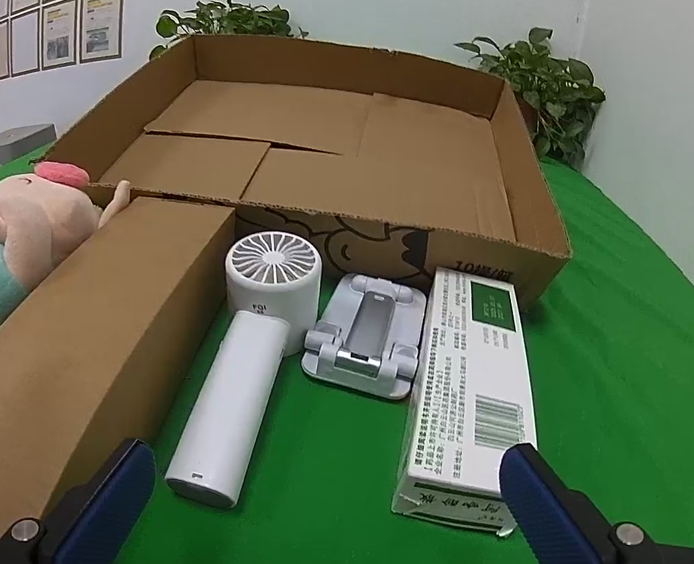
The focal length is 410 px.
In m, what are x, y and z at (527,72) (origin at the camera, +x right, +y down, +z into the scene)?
(0.547, -0.638, 1.035)

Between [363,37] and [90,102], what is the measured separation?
134.5 centimetres

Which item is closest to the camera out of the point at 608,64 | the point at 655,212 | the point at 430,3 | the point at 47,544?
the point at 47,544

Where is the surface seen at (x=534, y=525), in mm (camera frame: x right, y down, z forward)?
(45, 55, 76)

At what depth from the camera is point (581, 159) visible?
3.387 feet

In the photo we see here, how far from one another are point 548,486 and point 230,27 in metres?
1.51

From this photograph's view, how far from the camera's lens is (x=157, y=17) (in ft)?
4.51

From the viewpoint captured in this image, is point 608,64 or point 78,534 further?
point 608,64

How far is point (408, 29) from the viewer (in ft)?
4.23

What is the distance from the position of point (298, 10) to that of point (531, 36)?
0.85 m

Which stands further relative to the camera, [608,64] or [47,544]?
[608,64]

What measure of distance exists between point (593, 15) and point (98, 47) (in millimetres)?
2052

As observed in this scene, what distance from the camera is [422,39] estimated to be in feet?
4.26

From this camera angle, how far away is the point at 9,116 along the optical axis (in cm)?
163.5

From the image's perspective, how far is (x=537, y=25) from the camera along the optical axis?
116.4cm

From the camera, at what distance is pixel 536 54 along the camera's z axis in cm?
104.5

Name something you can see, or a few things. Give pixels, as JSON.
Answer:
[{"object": "white-green medicine box", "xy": [471, 387]}, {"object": "white handheld fan", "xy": [249, 367]}, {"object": "cardboard box", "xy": [524, 233]}, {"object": "grey phone stand", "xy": [363, 344]}]

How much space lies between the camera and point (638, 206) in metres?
0.74
